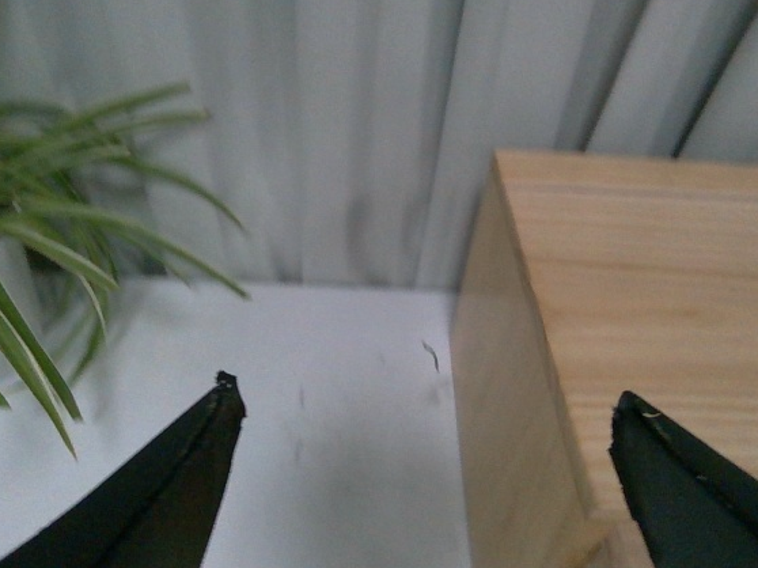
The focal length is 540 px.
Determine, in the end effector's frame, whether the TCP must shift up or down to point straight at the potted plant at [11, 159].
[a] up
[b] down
[b] down
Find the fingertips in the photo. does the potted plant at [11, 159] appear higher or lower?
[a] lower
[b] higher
[b] higher
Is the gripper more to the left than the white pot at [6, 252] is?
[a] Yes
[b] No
[b] No
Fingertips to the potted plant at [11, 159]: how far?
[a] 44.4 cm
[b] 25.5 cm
[a] 44.4 cm
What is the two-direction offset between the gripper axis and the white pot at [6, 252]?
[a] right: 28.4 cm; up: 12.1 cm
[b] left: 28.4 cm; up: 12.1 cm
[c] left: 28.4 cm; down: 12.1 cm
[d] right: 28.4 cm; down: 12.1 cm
[c] left: 28.4 cm; down: 12.1 cm
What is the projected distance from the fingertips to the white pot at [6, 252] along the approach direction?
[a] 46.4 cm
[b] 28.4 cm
[b] 28.4 cm
